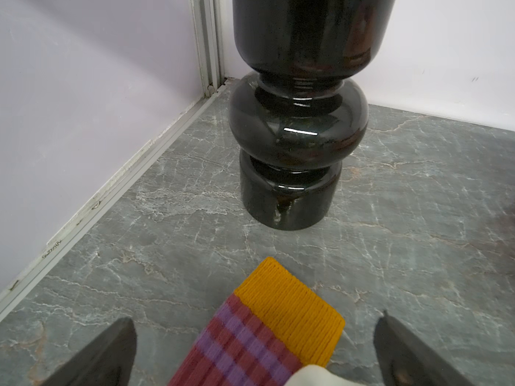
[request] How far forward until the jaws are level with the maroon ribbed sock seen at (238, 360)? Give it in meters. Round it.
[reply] around 0.03 m
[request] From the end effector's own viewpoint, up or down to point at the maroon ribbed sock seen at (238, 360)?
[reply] down
